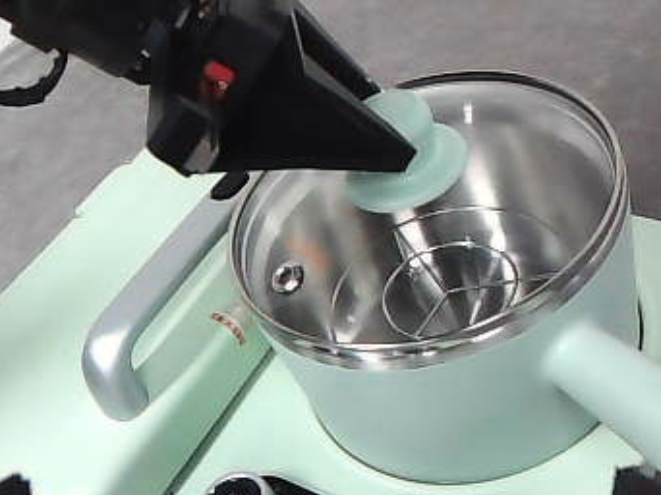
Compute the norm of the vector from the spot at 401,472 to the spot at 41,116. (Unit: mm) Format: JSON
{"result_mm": 613}
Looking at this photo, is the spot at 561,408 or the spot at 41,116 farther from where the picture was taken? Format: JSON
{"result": "spot at 41,116"}
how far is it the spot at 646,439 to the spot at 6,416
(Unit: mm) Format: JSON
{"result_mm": 294}
